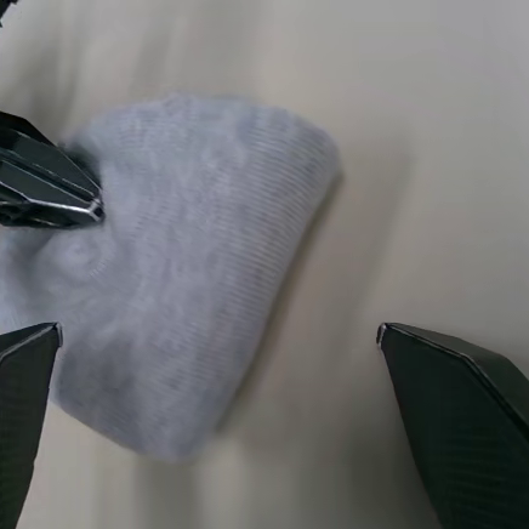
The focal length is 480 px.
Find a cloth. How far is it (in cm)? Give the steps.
Position in the image: (160, 291)
Edge pixels: (74, 416), (219, 98)
Size in pixels = √((219 − 74)² + (416 − 98)²) = 349 px
Real size ≈ 8.6 cm
Distance = focal length × real size ÷ size in pixels = 480 × 8.6 ÷ 349 = 11.8 cm
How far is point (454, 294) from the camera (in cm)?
9.3
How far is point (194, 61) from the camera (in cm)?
17.2
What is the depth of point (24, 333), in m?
0.09
